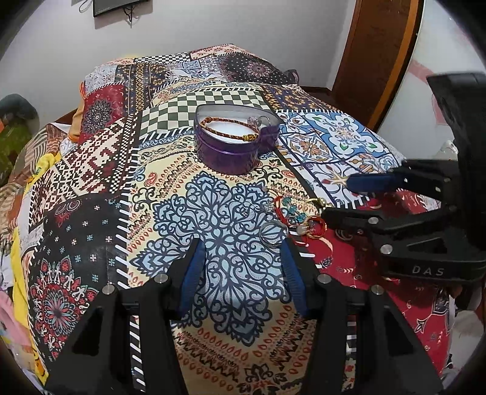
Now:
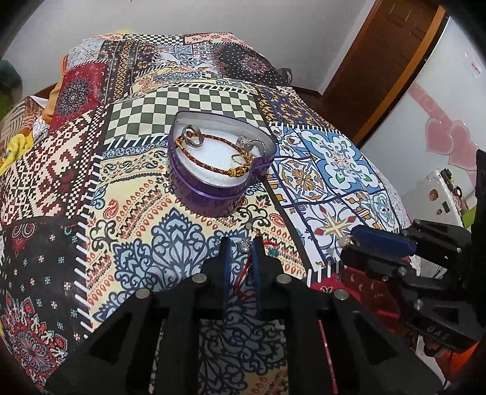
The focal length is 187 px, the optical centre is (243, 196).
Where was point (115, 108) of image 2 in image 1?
[144, 113]
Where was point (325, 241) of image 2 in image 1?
[332, 188]
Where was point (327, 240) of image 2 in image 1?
[334, 187]
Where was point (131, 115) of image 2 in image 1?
[160, 116]
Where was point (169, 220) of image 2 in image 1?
[199, 177]
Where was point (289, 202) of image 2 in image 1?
[297, 163]
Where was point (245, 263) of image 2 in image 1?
[264, 205]
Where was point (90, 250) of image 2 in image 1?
[132, 211]
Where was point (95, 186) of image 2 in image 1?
[134, 169]
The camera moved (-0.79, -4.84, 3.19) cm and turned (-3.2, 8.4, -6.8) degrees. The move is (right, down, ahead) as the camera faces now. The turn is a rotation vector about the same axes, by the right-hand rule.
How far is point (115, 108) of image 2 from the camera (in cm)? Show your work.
Match in image 1: (144, 113)
Lens distortion: too large to triangulate
Depth by eye: about 17.3 cm
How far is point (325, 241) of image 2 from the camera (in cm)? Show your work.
Match in image 1: (332, 188)
Lens distortion: too large to triangulate
Depth by eye: about 14.9 cm
